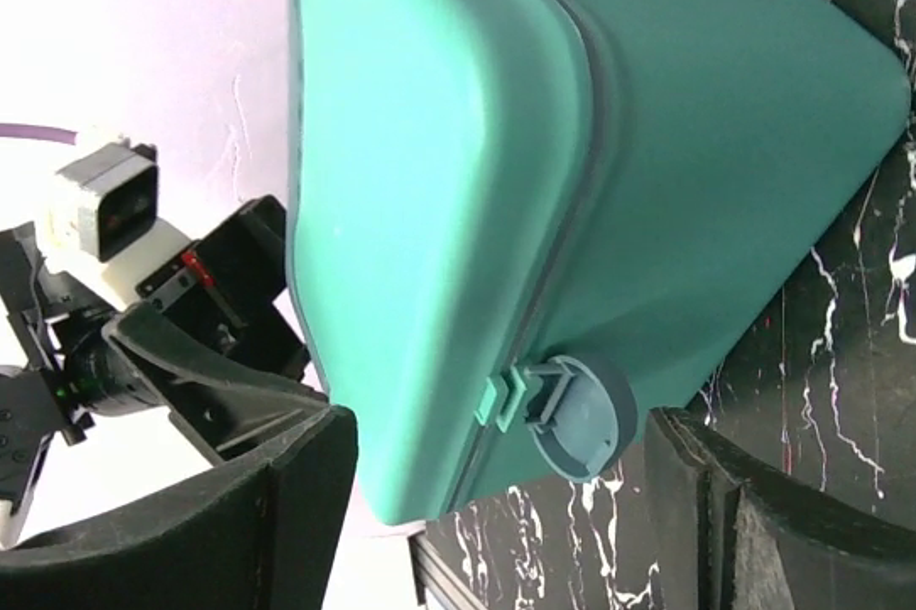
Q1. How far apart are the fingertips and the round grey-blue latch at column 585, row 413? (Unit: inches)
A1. 2.5

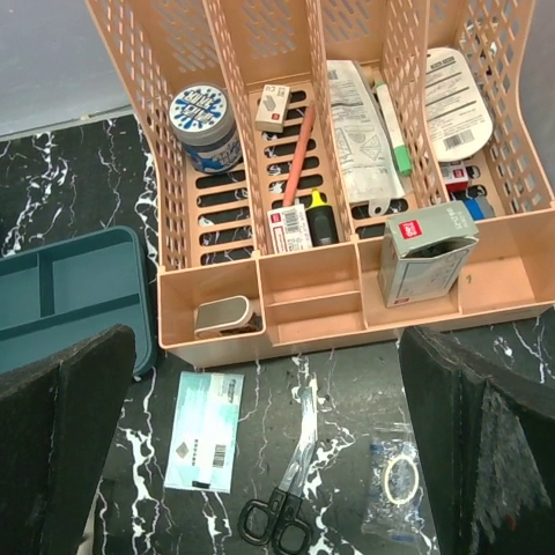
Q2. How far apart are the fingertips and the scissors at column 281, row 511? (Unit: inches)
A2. 11.3

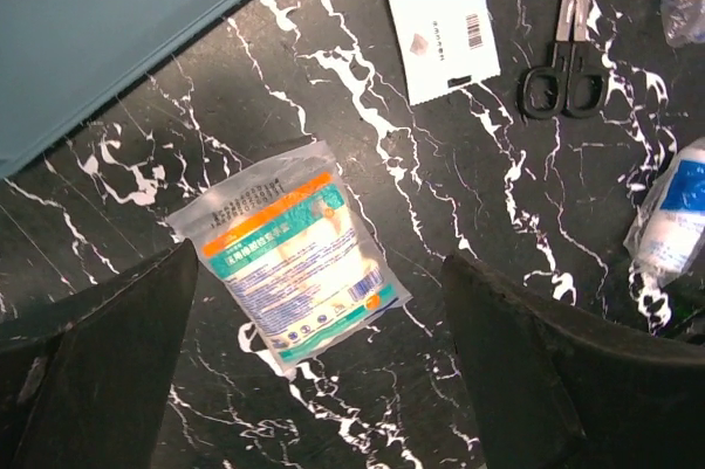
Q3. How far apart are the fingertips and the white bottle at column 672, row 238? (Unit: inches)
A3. 11.3

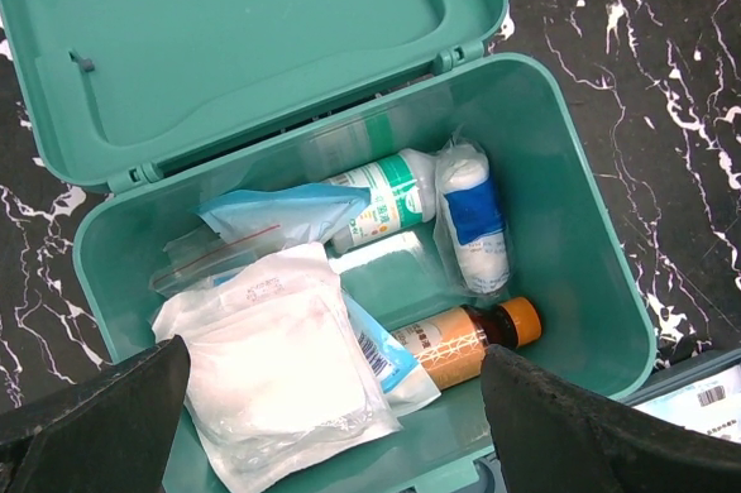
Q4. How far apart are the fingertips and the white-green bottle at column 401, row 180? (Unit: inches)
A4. 6.4

